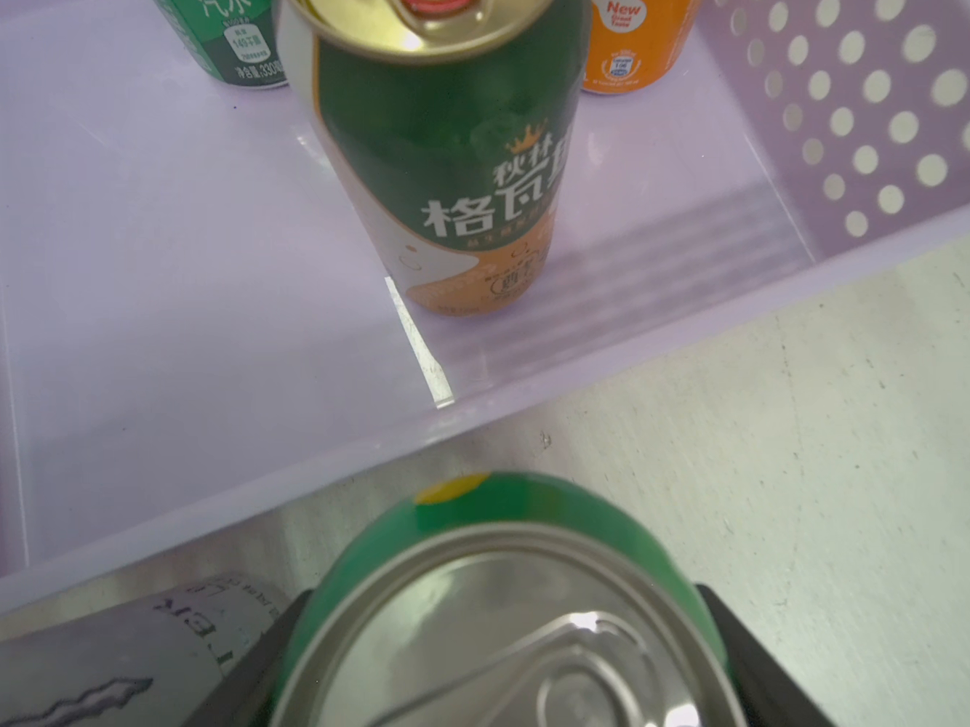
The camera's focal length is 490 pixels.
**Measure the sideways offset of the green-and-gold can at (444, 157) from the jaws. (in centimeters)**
0.7 cm left.

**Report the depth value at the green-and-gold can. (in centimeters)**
9.5 cm.

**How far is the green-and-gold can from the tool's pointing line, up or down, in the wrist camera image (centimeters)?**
7.2 cm up.

